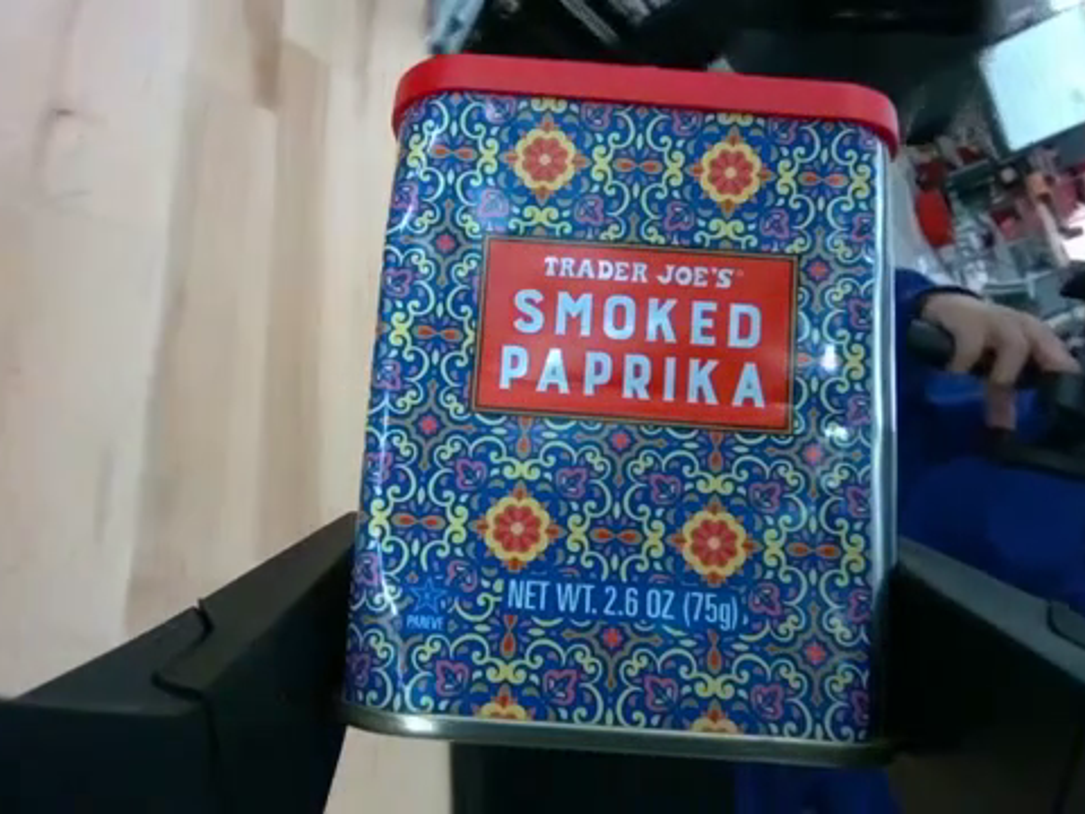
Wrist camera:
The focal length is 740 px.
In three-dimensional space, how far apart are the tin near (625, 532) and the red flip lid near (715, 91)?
It comes to 0.052 m.
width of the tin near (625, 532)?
I'd say 0.059 m.
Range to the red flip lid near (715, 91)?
The red flip lid near (715, 91) sits about 0.086 m away.
